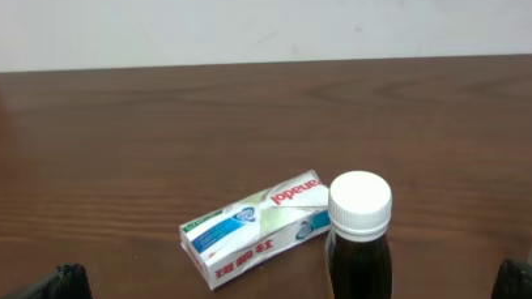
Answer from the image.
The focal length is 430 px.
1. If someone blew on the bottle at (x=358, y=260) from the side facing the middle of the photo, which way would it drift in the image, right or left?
Right.
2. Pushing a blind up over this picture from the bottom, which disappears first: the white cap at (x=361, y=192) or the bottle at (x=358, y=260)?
The bottle.
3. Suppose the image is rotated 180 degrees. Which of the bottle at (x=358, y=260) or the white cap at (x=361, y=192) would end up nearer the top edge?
The bottle.
